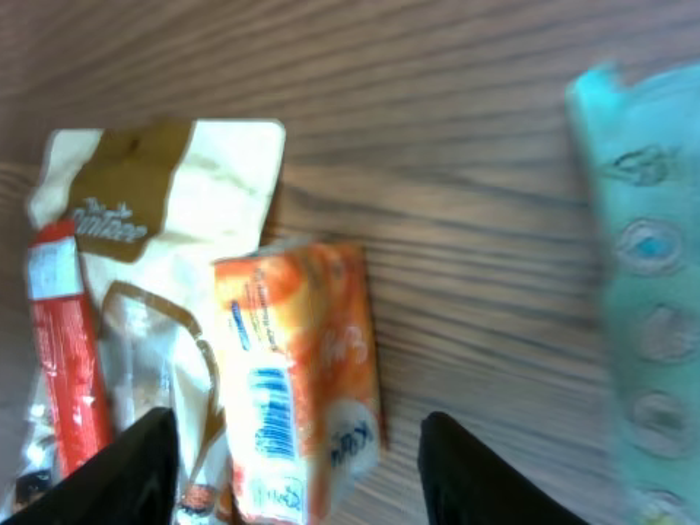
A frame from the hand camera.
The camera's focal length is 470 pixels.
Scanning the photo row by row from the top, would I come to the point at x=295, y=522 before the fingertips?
No.
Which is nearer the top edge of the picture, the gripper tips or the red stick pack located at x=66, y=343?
The red stick pack located at x=66, y=343.
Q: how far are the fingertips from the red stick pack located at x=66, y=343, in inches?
Approximately 6.1 inches.
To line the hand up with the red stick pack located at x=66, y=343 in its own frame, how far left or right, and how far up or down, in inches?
Left by 4.2 inches, down by 1.9 inches.
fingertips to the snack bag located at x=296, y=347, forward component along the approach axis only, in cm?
Approximately 3.2 centimeters.
